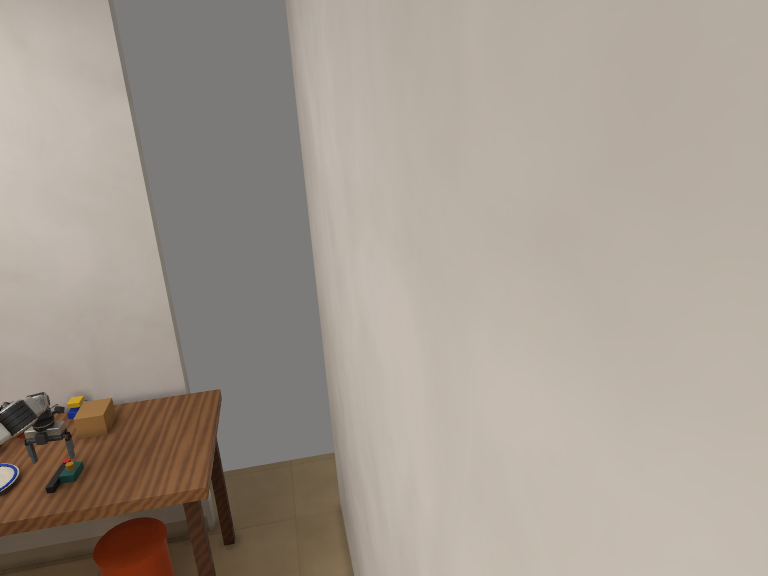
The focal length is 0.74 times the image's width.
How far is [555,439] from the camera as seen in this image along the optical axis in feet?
1.010

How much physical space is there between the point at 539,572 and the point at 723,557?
18.6 centimetres

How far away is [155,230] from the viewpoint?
2.353m

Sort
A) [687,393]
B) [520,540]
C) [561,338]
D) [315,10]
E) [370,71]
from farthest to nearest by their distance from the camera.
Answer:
[315,10]
[370,71]
[520,540]
[561,338]
[687,393]

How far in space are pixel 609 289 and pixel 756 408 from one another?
0.260 ft

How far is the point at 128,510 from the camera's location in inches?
74.31

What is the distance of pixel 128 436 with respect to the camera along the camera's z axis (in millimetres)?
2245

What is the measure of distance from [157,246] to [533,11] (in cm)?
231.3

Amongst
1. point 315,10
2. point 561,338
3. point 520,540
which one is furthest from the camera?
point 315,10

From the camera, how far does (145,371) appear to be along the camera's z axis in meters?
2.507

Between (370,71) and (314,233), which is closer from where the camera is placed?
(370,71)

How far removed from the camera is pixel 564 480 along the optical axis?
11.94 inches

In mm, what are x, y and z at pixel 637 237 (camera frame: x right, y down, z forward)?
(95, -19, 215)

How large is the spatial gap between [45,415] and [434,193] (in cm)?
187.2

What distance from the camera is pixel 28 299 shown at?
2318 millimetres

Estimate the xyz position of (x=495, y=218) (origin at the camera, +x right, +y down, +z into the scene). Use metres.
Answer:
(0.069, -0.043, 0.353)

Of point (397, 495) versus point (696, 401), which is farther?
point (397, 495)

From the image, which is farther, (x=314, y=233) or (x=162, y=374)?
(x=162, y=374)

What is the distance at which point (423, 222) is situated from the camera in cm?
52.9

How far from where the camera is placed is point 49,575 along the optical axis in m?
2.613

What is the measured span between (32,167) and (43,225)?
22.4 centimetres

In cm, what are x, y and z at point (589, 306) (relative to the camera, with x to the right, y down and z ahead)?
(9.2, 0.8, 25.6)

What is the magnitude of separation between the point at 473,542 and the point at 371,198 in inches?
18.45
